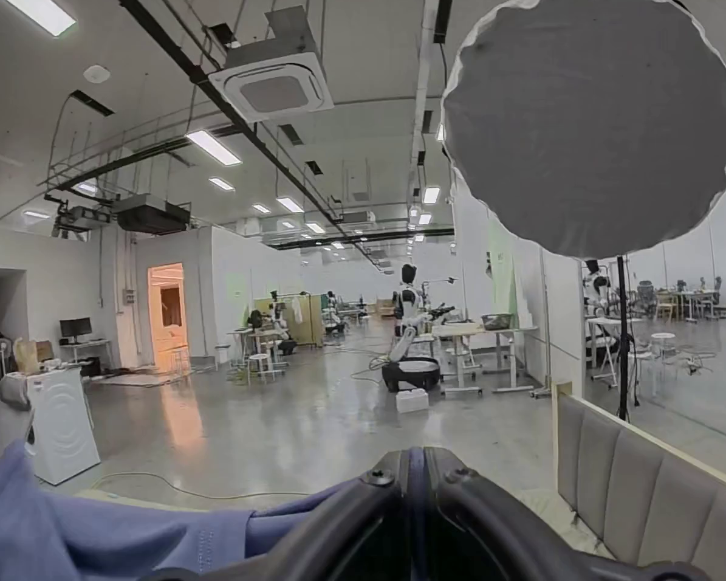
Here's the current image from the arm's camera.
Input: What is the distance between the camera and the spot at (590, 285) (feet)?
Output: 13.6 ft
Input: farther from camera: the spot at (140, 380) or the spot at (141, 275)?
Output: the spot at (141, 275)
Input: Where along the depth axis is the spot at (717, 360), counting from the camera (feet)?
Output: 9.3 ft
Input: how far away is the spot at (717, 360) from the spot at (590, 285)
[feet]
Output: 7.3 ft
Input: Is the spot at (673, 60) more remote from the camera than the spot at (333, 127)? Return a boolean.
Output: false
